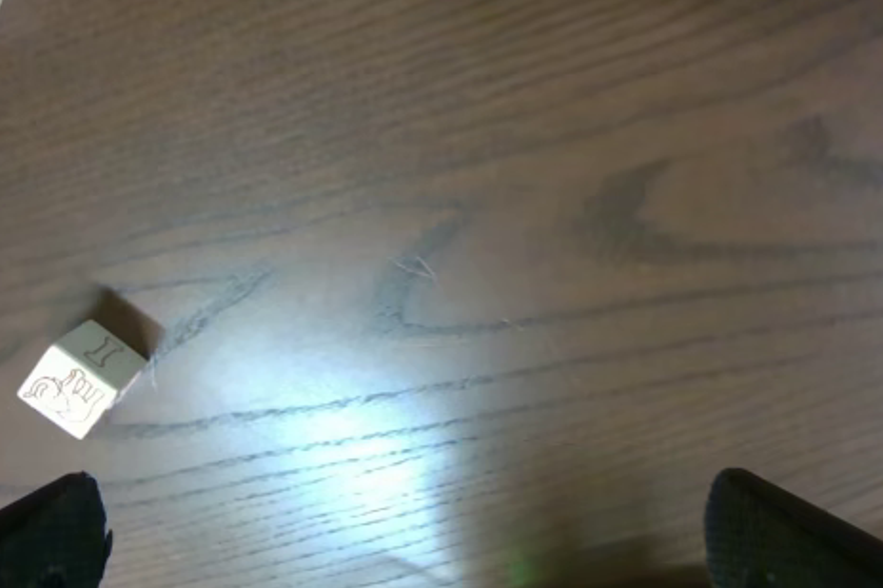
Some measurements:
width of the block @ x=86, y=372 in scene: 3.1 centimetres
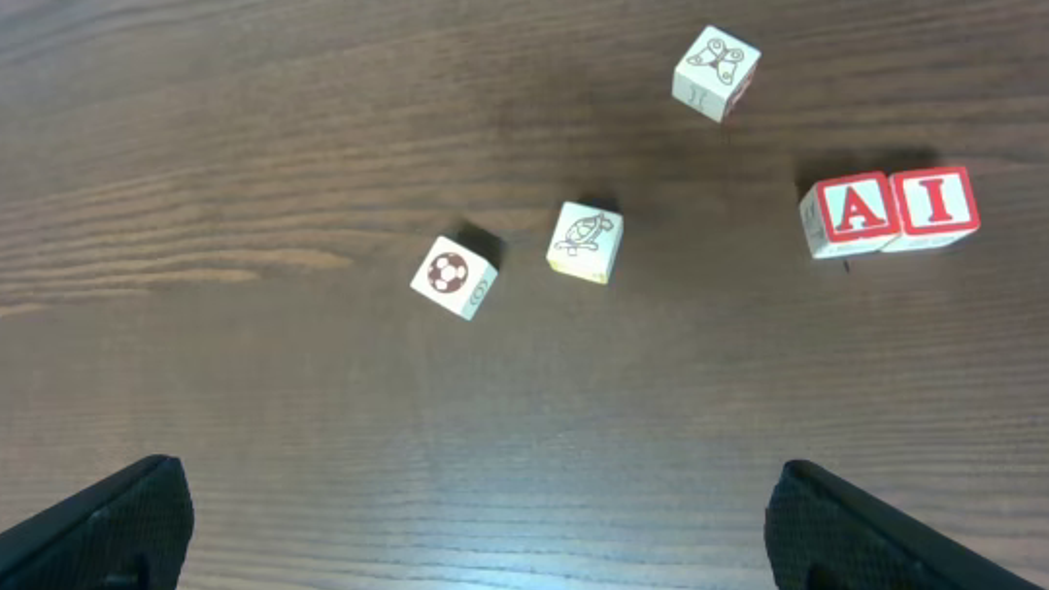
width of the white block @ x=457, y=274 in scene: 3.4 centimetres
